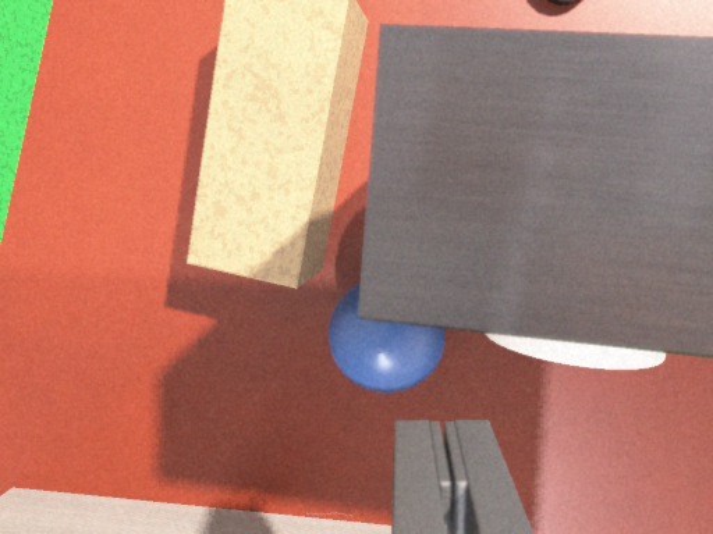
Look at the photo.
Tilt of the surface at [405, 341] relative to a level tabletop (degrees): 25°
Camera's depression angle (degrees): 77°
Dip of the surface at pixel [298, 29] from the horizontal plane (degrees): 0°
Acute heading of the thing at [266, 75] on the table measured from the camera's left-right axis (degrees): 79°
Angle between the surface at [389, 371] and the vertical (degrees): 65°
